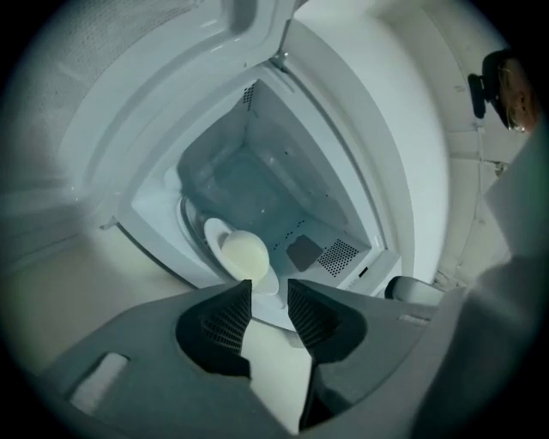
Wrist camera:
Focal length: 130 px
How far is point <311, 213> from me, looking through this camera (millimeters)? 368 millimeters
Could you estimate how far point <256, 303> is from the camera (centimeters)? 15.5 centimeters
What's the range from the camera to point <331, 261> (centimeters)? 22.8 centimeters
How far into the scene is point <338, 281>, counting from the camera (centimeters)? 19.0 centimeters
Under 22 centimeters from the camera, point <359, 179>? Yes
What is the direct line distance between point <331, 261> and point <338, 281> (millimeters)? 45 millimeters
